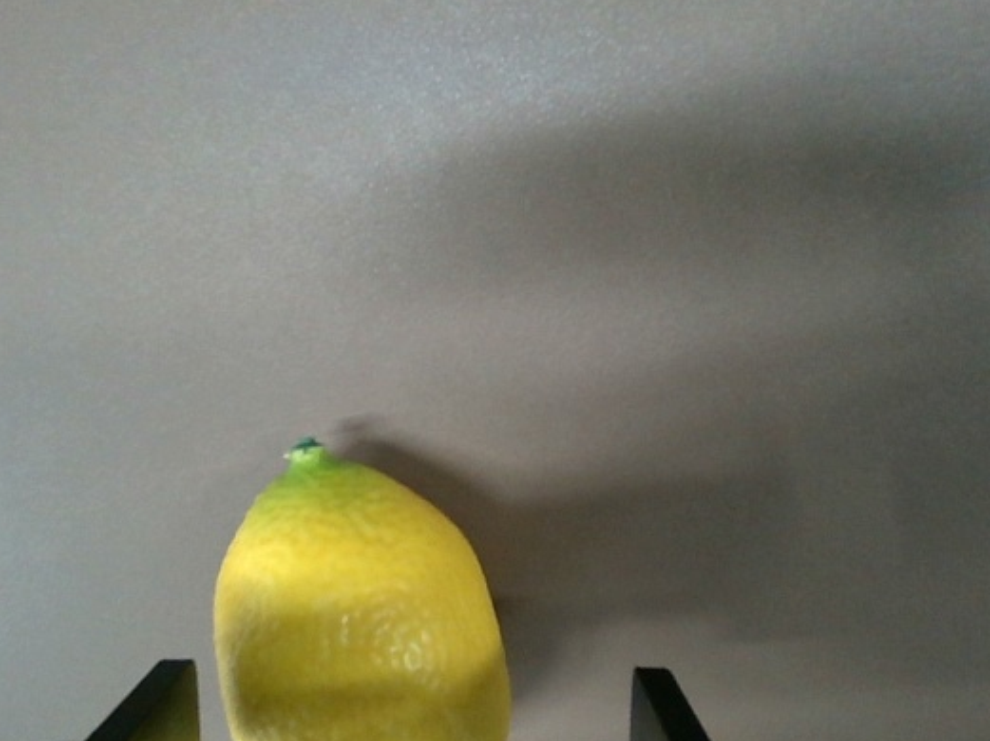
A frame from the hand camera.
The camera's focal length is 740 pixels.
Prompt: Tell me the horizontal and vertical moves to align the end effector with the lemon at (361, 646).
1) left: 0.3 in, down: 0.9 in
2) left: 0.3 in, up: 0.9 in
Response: 2

